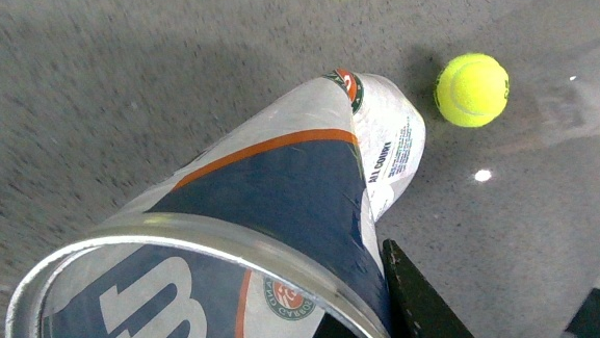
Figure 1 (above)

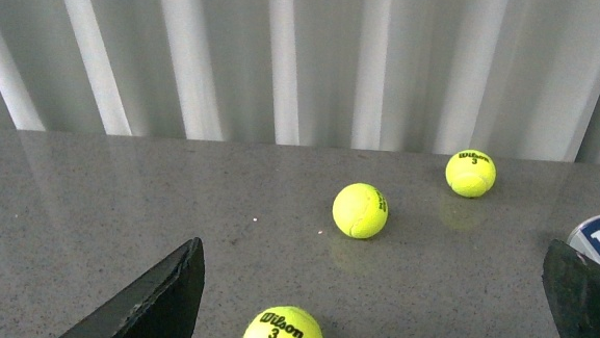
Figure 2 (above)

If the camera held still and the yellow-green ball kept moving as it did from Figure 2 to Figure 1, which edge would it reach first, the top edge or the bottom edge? The top edge
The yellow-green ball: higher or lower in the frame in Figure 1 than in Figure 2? Higher
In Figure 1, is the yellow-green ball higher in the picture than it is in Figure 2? Yes
